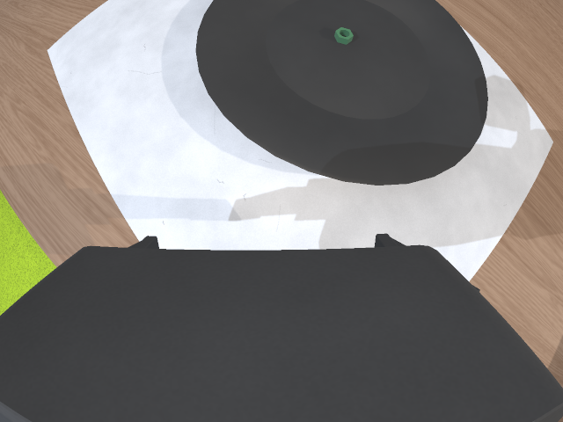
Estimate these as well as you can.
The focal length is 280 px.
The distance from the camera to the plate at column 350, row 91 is 18.4 cm.
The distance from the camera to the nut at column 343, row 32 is 19.0 cm.
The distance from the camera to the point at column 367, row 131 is 17.6 cm.
